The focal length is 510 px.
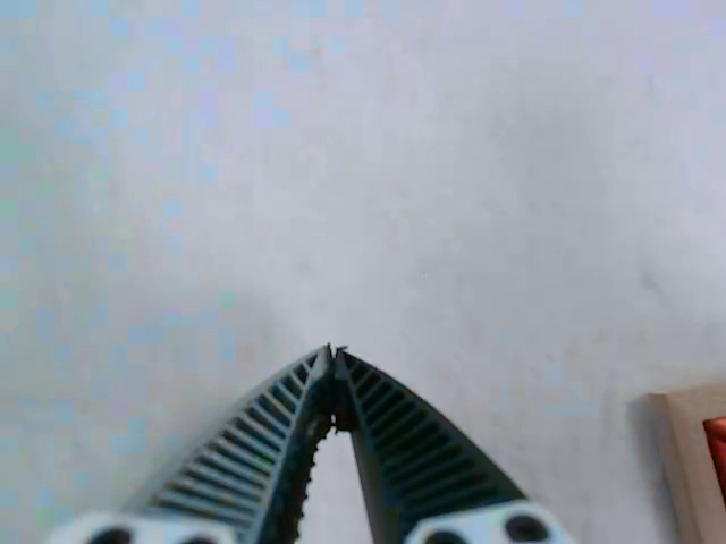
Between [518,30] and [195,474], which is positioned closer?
[195,474]

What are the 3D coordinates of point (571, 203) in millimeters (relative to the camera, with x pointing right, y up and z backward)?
(70, 23, -173)

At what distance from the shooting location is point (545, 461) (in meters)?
0.154

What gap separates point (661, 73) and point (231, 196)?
15.9cm

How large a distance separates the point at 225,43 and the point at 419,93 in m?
0.068

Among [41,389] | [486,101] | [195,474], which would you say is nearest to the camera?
[195,474]

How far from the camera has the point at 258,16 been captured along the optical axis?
0.584ft

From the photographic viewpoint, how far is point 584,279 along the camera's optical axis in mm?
167

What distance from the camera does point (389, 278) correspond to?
162mm

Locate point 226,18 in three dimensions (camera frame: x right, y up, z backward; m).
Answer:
(-0.047, 0.087, -0.177)

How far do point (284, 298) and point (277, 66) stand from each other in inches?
3.15

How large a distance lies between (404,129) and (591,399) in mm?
105

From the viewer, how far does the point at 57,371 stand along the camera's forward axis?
5.87 inches

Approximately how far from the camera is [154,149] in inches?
6.51

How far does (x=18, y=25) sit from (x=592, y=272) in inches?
8.17

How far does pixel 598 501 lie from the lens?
153 millimetres

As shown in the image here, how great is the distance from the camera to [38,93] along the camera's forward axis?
0.545 ft

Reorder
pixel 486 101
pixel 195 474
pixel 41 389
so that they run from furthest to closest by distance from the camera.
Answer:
pixel 486 101, pixel 41 389, pixel 195 474

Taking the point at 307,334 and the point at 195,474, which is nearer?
the point at 195,474

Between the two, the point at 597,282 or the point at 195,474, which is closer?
the point at 195,474

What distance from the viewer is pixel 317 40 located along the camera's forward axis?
7.01 inches

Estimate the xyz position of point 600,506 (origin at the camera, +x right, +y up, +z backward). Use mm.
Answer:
(70, -70, -153)

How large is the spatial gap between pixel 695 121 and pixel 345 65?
126 mm
